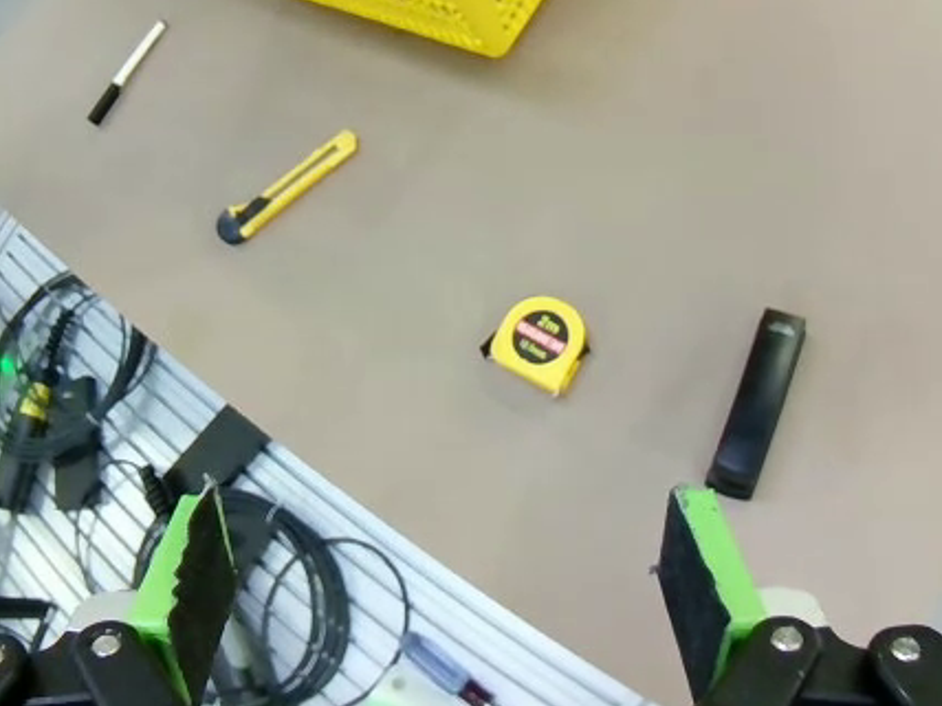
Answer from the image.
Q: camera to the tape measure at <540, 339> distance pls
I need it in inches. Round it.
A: 21 inches.
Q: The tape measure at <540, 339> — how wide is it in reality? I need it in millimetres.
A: 62 millimetres.
